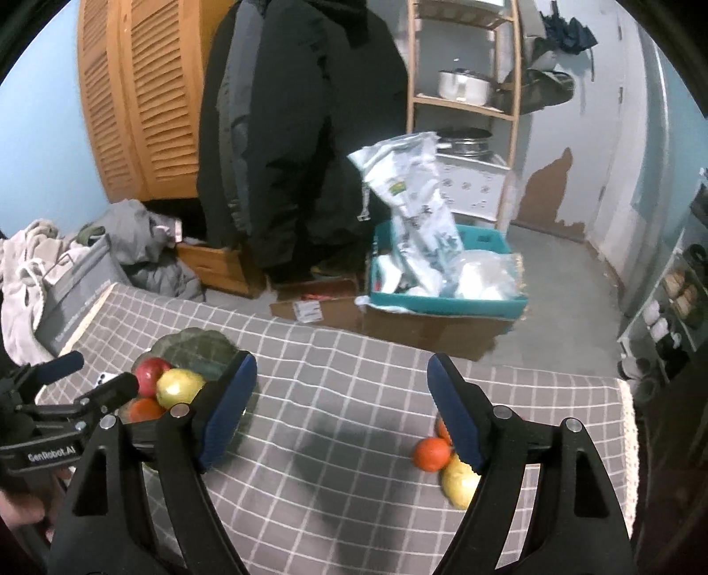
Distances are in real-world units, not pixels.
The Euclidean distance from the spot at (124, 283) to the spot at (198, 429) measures 75.2 centimetres.
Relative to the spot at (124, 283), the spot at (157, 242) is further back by 21.3 centimetres.
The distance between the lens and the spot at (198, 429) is 6.6 centimetres.
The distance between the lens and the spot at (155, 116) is 57.5 centimetres.
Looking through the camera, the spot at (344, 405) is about 34.4 centimetres away.
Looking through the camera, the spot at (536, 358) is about 76.8 centimetres away.
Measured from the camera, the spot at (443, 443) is 27.2 centimetres away.
